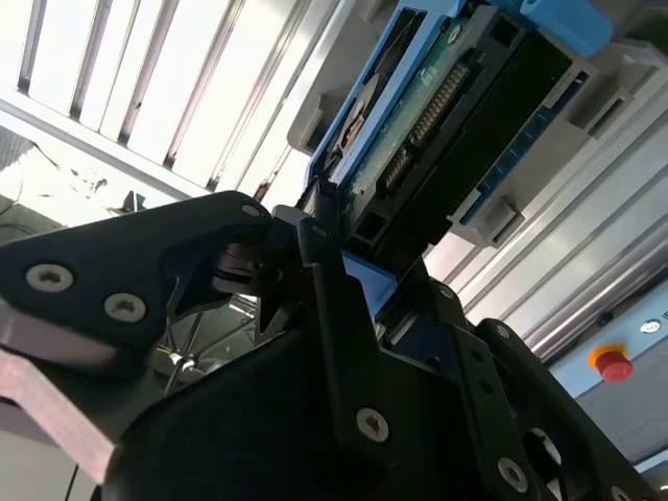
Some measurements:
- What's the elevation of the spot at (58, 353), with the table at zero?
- 11.5 inches
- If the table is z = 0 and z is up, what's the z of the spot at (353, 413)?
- 11.5 inches
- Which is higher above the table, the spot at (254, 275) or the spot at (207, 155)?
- the spot at (254, 275)
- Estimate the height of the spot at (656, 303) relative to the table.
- 1.3 inches
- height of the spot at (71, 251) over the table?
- 10.9 inches
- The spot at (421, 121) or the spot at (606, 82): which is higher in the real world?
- the spot at (421, 121)
